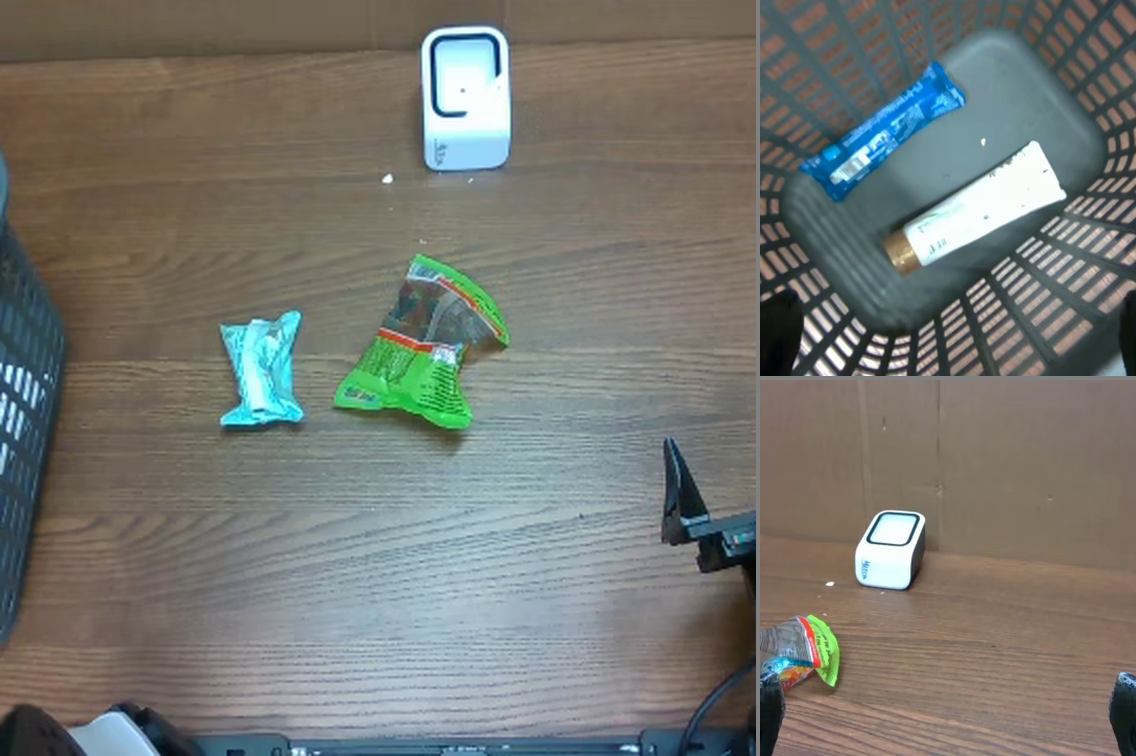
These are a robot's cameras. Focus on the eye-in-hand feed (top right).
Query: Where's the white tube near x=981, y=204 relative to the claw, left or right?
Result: Right
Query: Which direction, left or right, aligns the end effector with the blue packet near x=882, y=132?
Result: Left
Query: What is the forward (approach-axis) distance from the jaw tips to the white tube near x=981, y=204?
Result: 26.3 centimetres
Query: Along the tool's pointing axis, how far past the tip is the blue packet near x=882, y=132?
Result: 29.1 centimetres
